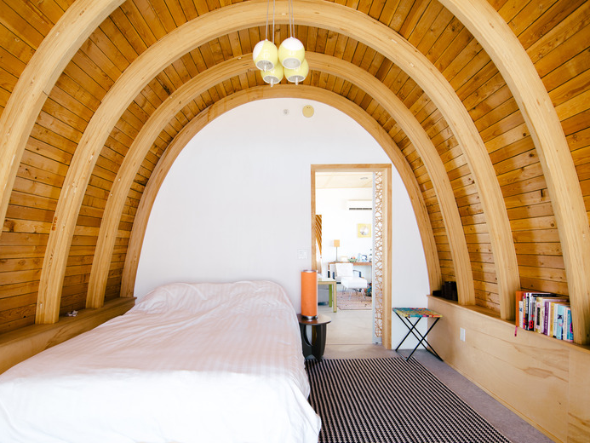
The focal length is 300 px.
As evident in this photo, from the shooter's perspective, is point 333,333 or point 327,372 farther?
point 333,333

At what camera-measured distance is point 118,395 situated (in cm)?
161

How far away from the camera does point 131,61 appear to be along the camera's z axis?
95.0 inches

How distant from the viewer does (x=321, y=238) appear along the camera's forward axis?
892cm

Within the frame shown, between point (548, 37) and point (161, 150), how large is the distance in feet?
12.1

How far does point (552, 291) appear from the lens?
2403 millimetres

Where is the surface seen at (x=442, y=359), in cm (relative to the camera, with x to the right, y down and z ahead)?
(169, 158, 350)

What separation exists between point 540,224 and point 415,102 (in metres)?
1.58

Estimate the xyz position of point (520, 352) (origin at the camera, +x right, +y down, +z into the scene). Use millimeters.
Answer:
(1820, 1055, 2471)

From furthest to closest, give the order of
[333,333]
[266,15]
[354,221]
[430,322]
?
[354,221] → [333,333] → [430,322] → [266,15]

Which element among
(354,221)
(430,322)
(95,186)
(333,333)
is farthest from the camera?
(354,221)

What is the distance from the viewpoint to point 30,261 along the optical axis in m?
2.35

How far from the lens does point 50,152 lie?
2.26m

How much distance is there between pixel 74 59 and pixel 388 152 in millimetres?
3272

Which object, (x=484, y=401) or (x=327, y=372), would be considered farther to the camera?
(x=327, y=372)

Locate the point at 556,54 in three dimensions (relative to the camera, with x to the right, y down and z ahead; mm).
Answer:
(1531, -977, 1797)

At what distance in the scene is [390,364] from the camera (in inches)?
133

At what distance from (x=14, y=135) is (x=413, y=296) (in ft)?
13.5

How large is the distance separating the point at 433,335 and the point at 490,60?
118 inches

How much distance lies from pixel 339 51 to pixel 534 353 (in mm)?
3188

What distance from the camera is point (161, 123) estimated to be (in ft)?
10.3

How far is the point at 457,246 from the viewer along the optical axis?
10.6ft

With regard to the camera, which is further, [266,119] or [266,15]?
[266,119]
